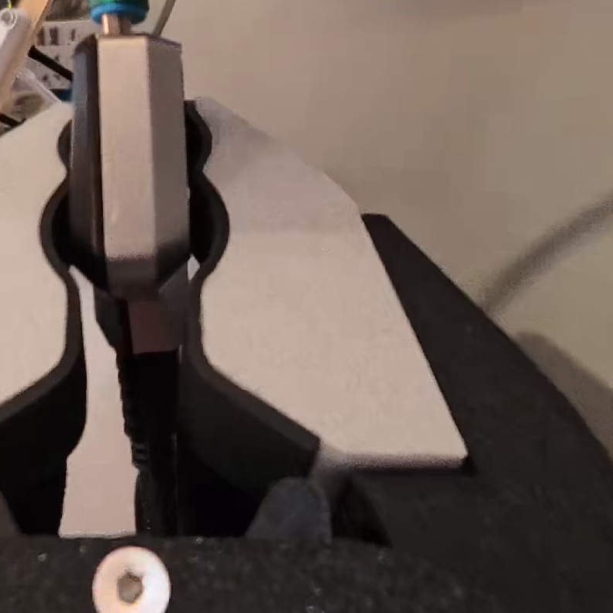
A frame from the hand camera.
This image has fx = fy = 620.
The camera sees the point at column 451, row 571 at a depth of 6.5 centimetres.
The depth of the point at column 339, row 600 is 5.7 centimetres.
In this image, the depth of the point at column 163, row 419 is roughly 11.2 centimetres.
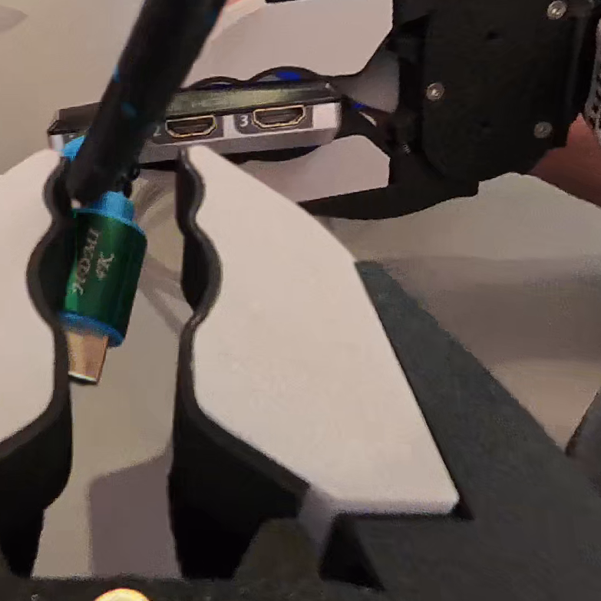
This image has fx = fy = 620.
The camera sees the point at column 479, row 51 at a depth of 21.6 centimetres.
The depth of the point at column 196, row 408 is 7.4 centimetres.
In this image, the depth of the point at column 453, row 273 is roughly 40.5 centimetres.
